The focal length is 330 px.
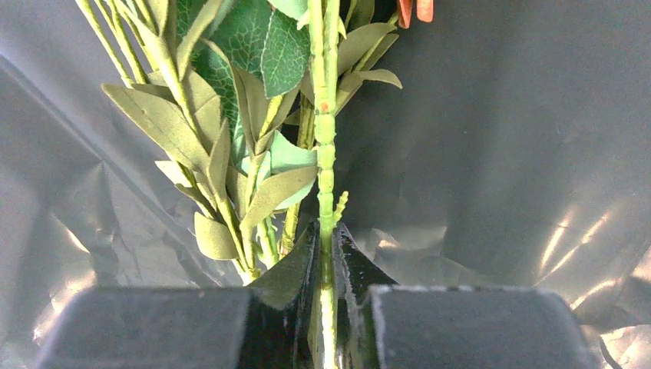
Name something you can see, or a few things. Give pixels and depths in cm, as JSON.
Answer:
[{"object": "leaves", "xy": [231, 138], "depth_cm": 11.7}]

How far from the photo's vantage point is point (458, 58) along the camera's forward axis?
0.12 m

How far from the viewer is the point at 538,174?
0.13m

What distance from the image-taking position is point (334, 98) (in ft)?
0.34

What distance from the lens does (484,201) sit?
13.5 cm

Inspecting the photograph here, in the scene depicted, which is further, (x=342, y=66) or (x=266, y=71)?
(x=342, y=66)

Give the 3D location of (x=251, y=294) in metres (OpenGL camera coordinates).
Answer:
(-0.008, -0.011, -0.033)

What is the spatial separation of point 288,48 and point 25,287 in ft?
0.87

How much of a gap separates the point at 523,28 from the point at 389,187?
0.249 feet

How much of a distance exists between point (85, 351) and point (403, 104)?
12.7 centimetres

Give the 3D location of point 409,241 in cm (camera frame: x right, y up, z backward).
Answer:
(3.6, -2.4, -14.9)

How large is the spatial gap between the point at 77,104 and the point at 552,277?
0.822 feet

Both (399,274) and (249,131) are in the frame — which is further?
(399,274)

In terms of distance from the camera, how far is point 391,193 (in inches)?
5.74

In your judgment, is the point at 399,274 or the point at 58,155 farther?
the point at 58,155

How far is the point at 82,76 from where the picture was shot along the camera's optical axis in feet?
0.58

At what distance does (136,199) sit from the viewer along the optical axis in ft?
0.63

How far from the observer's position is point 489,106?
0.12 m
